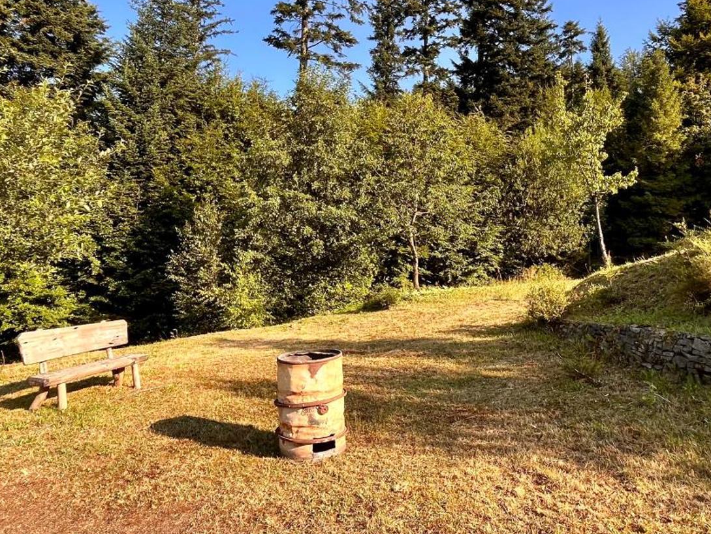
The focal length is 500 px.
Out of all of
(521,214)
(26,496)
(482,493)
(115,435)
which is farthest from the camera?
(521,214)

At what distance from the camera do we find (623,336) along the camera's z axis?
6.58 meters

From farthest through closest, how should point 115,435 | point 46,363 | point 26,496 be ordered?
point 46,363
point 115,435
point 26,496

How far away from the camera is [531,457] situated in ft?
13.8

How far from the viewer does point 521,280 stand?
17.7 m

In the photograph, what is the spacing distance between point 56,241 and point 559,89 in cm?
1789

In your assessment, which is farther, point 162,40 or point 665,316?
point 162,40

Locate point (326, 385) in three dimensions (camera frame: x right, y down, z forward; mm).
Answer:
(-215, 973, 4491)

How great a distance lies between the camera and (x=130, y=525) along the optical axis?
382 cm

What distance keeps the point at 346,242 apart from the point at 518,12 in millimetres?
17337

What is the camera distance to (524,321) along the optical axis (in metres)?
9.53

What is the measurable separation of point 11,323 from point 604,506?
1700 centimetres

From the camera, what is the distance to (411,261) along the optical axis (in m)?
17.9

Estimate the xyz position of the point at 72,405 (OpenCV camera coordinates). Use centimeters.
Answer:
(-338, 161, 666)

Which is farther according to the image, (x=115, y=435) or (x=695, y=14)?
(x=695, y=14)

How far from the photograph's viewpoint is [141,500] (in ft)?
13.7

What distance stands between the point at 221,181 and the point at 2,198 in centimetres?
982

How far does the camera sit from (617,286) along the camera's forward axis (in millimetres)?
8333

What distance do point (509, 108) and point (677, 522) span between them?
75.8 feet

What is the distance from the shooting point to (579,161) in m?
17.4

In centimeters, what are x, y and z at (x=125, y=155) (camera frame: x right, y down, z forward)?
(-926, -469, 2093)

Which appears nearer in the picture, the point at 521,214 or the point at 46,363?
the point at 46,363

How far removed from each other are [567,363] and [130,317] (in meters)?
18.0
